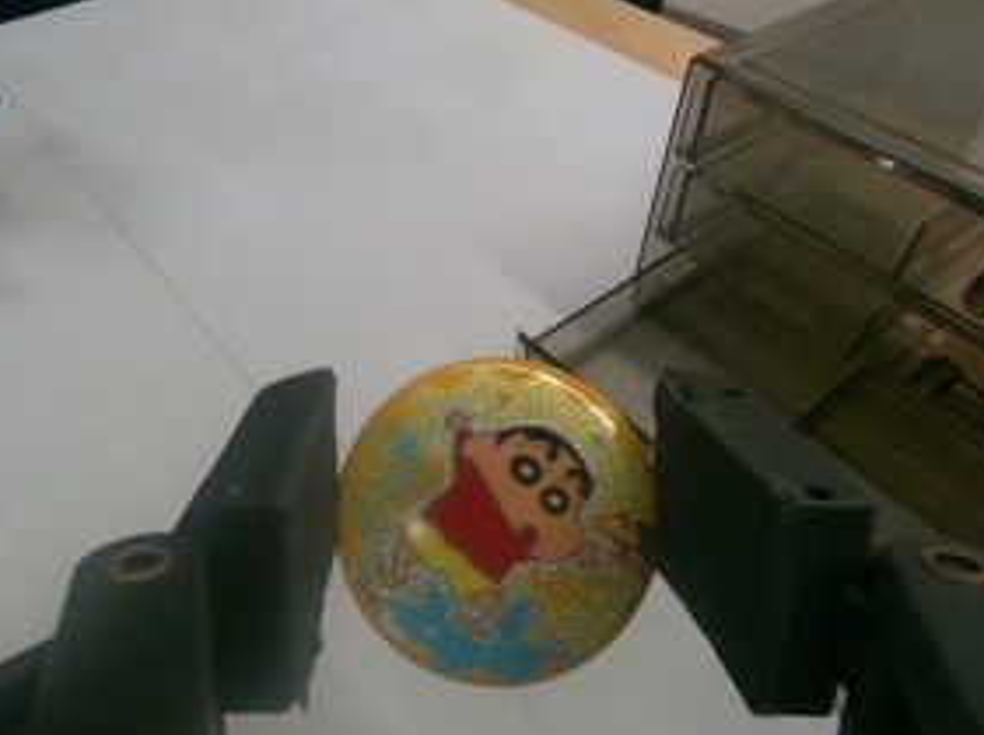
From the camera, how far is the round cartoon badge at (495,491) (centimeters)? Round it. About 8 cm.
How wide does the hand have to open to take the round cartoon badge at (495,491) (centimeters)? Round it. It's about 4 cm across.
